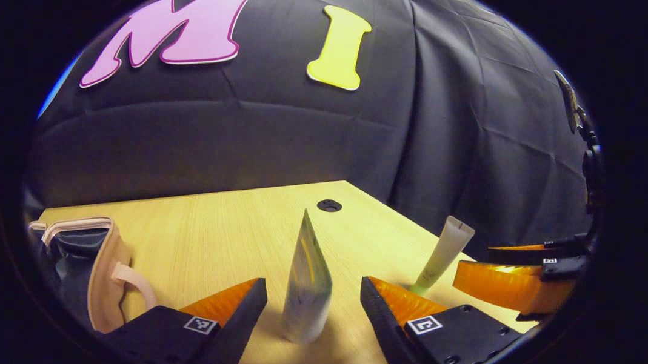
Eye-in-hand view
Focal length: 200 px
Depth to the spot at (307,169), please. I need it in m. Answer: 0.49 m.
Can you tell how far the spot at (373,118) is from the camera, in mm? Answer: 513 mm.
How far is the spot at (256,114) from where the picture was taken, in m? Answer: 0.35 m.
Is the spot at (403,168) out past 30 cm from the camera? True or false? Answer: True.
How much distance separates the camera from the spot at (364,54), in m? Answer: 0.40 m.
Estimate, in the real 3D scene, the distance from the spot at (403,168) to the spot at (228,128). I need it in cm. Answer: 59 cm.
